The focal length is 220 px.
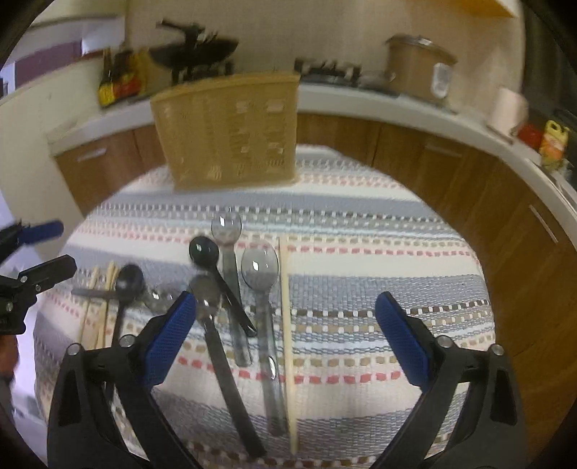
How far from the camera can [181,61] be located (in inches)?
18.11

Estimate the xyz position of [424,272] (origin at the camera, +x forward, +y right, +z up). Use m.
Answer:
(0.203, 0.147, -0.040)

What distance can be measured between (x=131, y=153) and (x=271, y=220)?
48.3cm

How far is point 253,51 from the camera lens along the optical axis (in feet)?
2.330

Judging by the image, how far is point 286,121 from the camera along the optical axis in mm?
238

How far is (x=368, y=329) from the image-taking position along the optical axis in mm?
166

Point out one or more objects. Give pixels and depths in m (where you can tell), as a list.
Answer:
- rice cooker (418, 69): 0.486 m
- spoon (128, 285): 0.172 m
- striped cloth (361, 260): 0.217 m
- wok (195, 51)
- paper roll (509, 108)
- woven basket (231, 134): 0.241 m

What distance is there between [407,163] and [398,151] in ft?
0.157

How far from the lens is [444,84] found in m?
0.478

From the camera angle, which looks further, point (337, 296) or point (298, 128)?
point (298, 128)

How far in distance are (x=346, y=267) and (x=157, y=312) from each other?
188 mm

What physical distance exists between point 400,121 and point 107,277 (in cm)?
59.3

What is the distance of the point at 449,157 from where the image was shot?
47.2 cm

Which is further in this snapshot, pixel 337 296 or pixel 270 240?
pixel 270 240

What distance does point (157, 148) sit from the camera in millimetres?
454

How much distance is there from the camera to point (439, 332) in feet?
0.511

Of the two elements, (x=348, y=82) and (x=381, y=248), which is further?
(x=348, y=82)

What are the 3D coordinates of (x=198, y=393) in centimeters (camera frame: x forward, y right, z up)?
(12.9, -6.9, -12.2)
